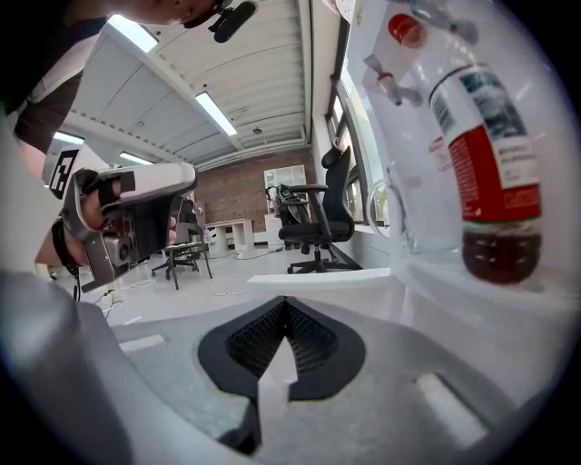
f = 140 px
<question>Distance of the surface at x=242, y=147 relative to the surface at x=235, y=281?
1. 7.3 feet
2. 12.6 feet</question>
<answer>2</answer>
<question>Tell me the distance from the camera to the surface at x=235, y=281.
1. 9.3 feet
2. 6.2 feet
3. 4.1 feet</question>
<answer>3</answer>
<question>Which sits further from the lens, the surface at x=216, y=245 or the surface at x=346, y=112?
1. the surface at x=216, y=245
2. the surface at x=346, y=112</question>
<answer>1</answer>
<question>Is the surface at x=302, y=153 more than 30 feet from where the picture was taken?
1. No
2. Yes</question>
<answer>1</answer>
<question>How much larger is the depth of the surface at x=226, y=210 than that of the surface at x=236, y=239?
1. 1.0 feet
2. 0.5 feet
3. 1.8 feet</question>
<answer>3</answer>
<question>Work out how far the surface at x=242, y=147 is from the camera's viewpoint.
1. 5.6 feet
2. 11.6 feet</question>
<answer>2</answer>
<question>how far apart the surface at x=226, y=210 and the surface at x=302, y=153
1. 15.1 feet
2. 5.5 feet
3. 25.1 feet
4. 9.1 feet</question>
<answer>4</answer>
